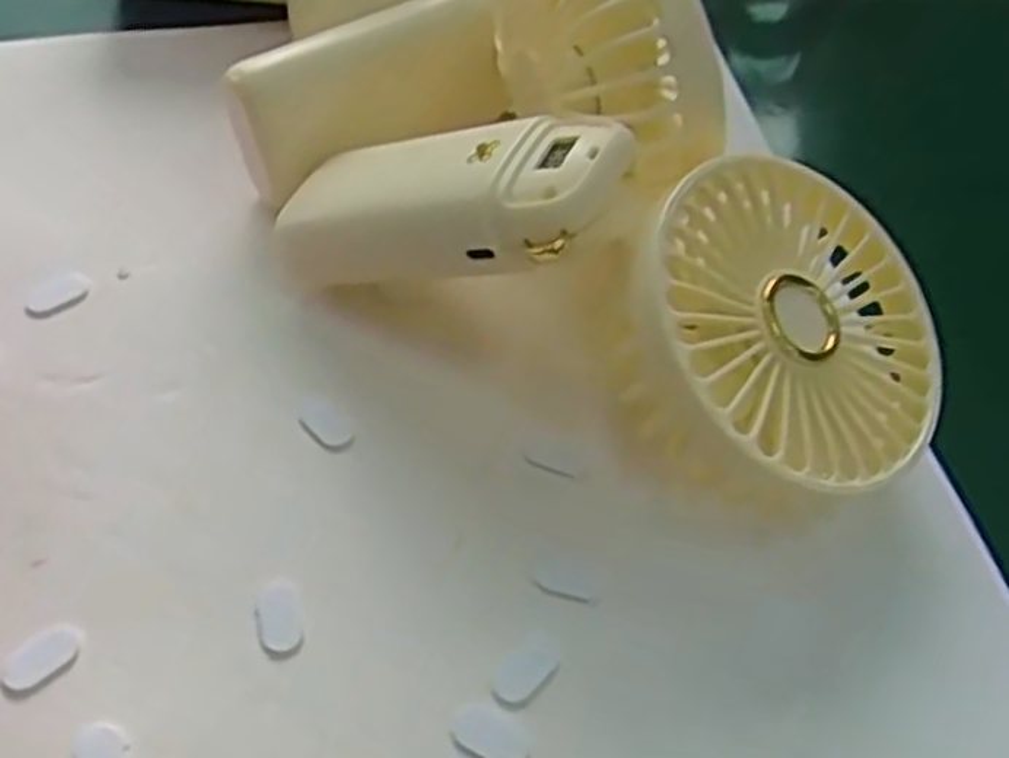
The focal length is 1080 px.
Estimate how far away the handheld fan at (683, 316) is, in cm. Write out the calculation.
Edge pixels: (335, 154), (912, 456)
True size ≈ 17.4 cm
Size in the image = √((912 − 335)² + (456 − 154)²) = 651 px
Distance from the camera = focal length × true size / size in the image = 1080 × 17.4 / 651 = 28.9 cm
